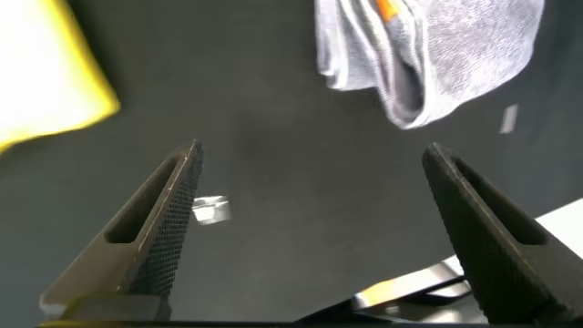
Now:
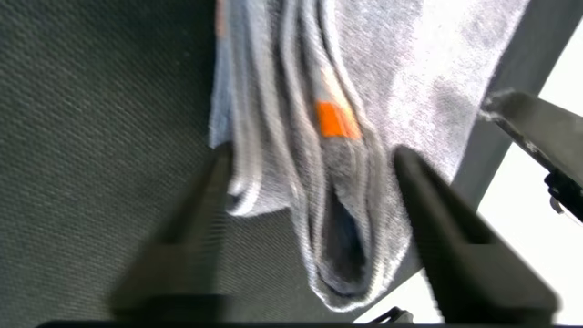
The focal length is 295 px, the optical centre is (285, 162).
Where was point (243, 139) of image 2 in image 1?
[332, 31]
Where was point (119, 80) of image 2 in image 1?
[270, 15]
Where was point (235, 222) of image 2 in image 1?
[342, 107]
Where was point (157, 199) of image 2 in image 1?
[293, 85]
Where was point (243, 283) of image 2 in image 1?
[355, 162]
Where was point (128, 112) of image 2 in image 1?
[276, 32]
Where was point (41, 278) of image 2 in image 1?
[245, 128]
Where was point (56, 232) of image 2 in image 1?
[249, 101]
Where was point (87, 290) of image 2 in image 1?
[264, 141]
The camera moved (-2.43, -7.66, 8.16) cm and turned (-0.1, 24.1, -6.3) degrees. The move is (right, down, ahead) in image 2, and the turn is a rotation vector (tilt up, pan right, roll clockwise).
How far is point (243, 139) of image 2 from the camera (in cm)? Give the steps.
In image 1: (332, 31)
Lens distortion: small
Corrected for the turn = (332, 31) rotated by (0.1, -24.1, 6.3) degrees = (221, 28)
Disparity in y = 28 - 139 = -111 px
Pixels from centre = 28 - 162 = -134 px
Depth = (focal length * move down - pixels from centre * move ahead) / disparity = (295 * (-7.66) - (-134) * 8.16) / (-111) = (-2259.7 - (-1093.44)) / (-111) = -1166.26 / (-111) = 10.5 cm
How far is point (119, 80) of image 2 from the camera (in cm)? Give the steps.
In image 1: (270, 15)
Lens distortion: small
Corrected for the turn = (270, 15) rotated by (0.1, -24.1, 6.3) degrees = (154, -10)
Disparity in y = -10 - 80 = -90 px
Pixels from centre = -10 - 162 = -172 px
Depth = (focal length * move down - pixels from centre * move ahead) / disparity = (295 * (-7.66) - (-172) * 8.16) / (-90) = (-2259.7 - (-1403.52)) / (-90) = -856.18 / (-90) = 9.5 cm
